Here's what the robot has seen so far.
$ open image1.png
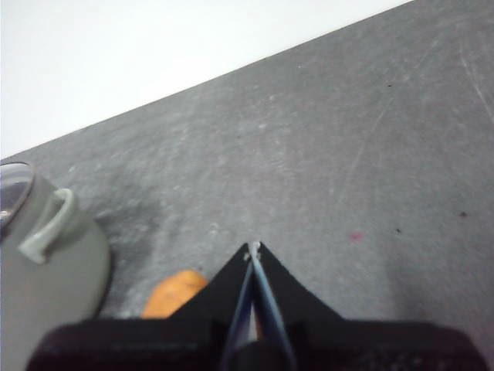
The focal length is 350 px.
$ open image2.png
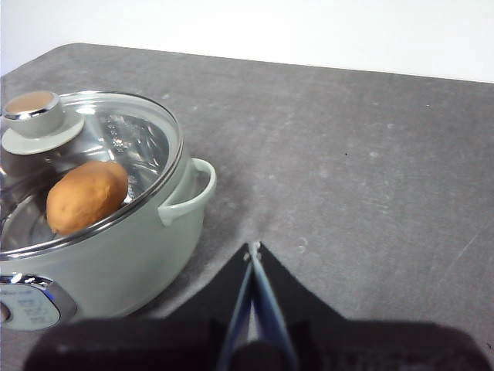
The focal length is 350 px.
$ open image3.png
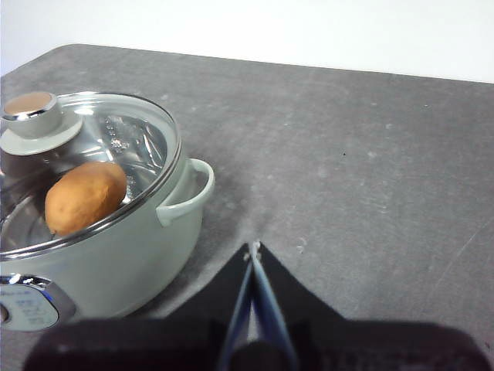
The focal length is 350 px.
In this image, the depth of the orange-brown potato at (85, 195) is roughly thirty-five centimetres.
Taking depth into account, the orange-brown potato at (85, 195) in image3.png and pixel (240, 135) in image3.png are twenty-nine centimetres apart.
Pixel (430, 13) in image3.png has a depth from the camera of sixty-two centimetres.
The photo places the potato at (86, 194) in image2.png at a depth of thirty-five centimetres.
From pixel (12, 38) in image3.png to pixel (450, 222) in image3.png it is one hundred twenty-one centimetres.
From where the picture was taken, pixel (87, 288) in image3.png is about twenty-nine centimetres away.
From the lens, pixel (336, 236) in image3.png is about forty-one centimetres away.
